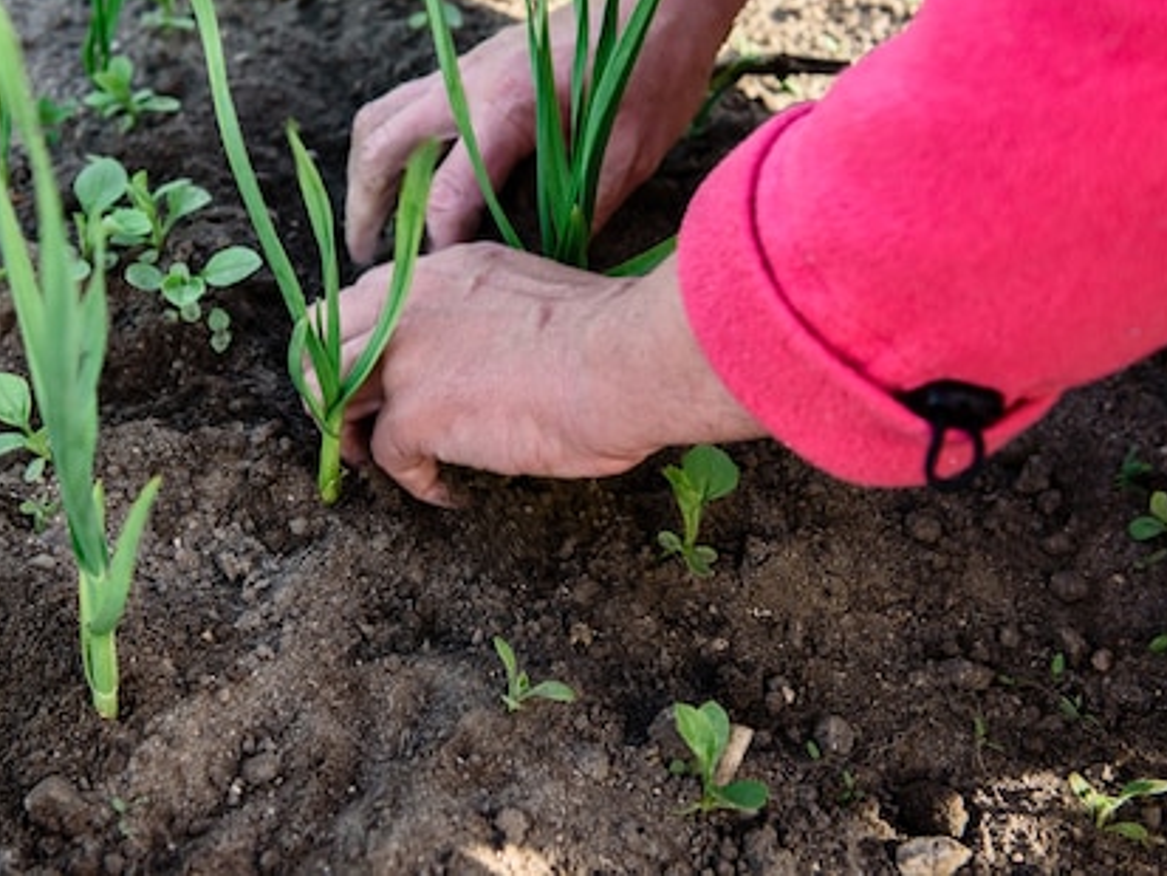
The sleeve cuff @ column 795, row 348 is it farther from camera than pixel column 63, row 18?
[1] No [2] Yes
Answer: [1] No
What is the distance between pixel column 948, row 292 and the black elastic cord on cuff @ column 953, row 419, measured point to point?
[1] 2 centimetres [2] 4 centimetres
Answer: [2] 4 centimetres
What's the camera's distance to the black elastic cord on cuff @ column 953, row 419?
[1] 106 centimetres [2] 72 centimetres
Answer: [2] 72 centimetres
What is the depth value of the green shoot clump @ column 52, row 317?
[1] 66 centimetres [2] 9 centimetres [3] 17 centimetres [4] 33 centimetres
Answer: [1] 66 centimetres
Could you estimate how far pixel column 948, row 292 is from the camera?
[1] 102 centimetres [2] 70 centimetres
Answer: [2] 70 centimetres
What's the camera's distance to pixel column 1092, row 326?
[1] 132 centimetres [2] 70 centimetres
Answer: [2] 70 centimetres
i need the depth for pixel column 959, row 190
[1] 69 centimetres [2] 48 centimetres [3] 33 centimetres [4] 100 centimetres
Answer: [1] 69 centimetres
